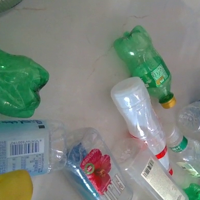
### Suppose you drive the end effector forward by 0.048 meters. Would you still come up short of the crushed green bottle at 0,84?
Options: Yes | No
Yes

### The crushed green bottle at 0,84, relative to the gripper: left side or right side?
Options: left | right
left

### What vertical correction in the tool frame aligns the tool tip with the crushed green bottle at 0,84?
Up 0.012 meters.

